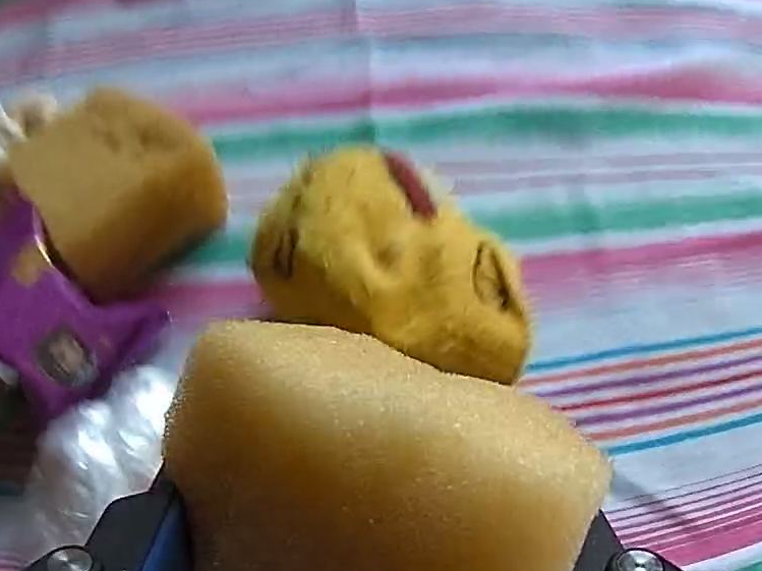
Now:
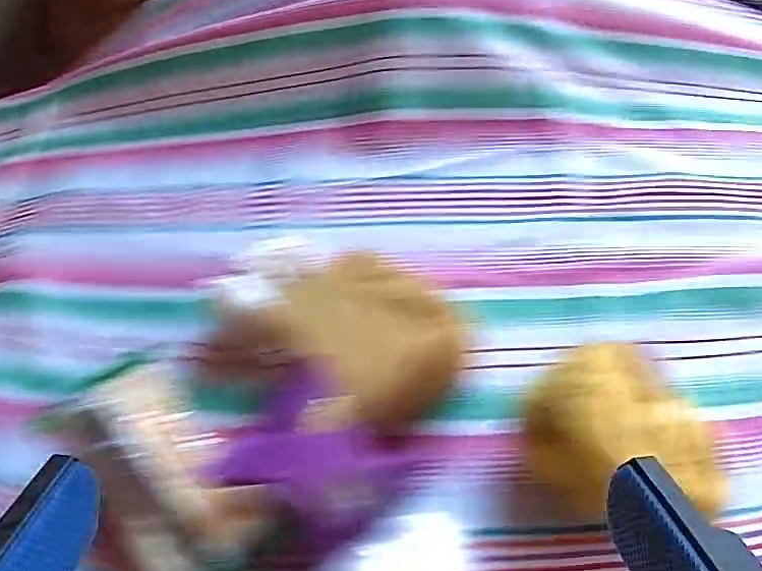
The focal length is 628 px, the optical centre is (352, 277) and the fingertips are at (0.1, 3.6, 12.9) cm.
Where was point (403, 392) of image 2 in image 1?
[143, 236]
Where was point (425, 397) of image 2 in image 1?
[175, 241]
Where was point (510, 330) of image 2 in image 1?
[281, 163]
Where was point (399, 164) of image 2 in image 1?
[174, 8]
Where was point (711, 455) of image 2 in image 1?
[519, 292]
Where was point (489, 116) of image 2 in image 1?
out of view
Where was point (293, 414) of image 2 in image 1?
[3, 268]
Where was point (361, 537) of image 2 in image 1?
[91, 403]
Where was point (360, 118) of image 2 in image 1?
out of view
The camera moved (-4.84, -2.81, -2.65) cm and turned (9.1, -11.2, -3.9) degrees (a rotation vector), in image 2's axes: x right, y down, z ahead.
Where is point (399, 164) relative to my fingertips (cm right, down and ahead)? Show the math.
Match in image 1: (174, 8)
Lens distortion: too large to triangulate
Estimated depth: about 32.9 cm
Right of the camera = (x - centre x) * depth / focal length = (399 - 352) * 32.9 / 628 = 2.5 cm
Down from the camera = (y - centre y) * depth / focal length = (164 - 277) * 32.9 / 628 = -5.9 cm
Offset = (right, down, depth) - fingertips = (2.5, -5.9, 32.9) - (0.1, 3.6, 12.9) = (2.4, -9.5, 20.0) cm
Would closing now pinch that exact spot? no
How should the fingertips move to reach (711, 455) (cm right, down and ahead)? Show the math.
Match in image 1: (519, 292)
Lens distortion: too large to triangulate
Estimated depth: about 17.6 cm
Right of the camera: about 11.8 cm
Down from the camera: about 5.8 cm
Offset = (right, down, depth) - fingertips = (11.8, 5.8, 17.6) - (0.1, 3.6, 12.9) = (11.7, 2.2, 4.7) cm
Would closing now pinch that exact spot? no
